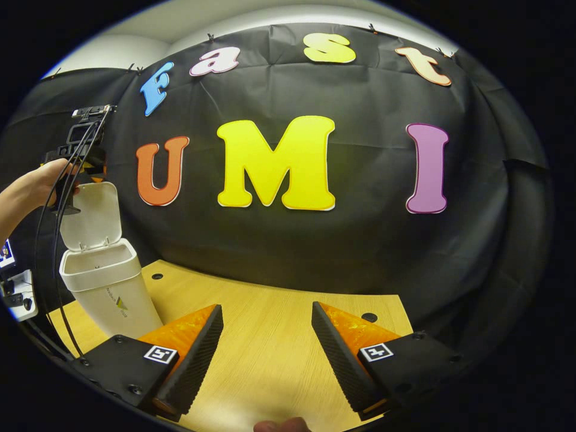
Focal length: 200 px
Q: Estimate the distance between the camera and the point at [264, 234].
A: 57.7 centimetres
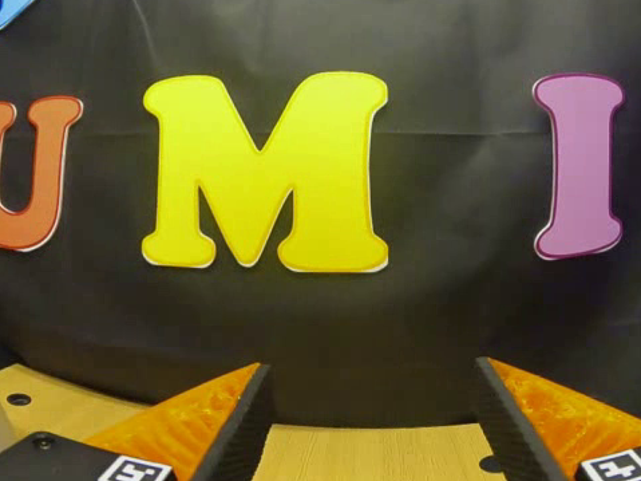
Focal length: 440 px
Q: Estimate the distance between the camera and the point at [135, 113].
A: 57.3 centimetres
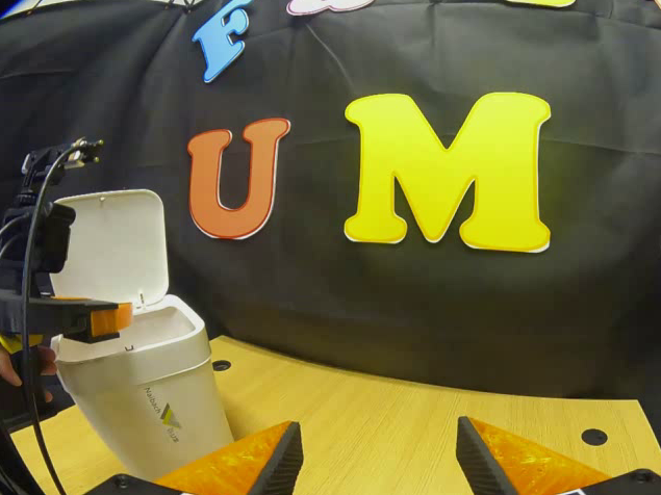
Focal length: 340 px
Q: Estimate the distance between the camera and the point at [401, 344].
A: 60.8 centimetres
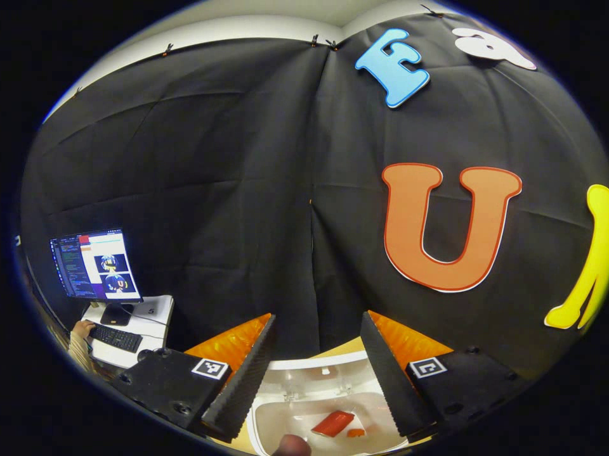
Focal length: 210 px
Q: Estimate the distance between the camera and the point at [344, 311].
A: 63.3 centimetres
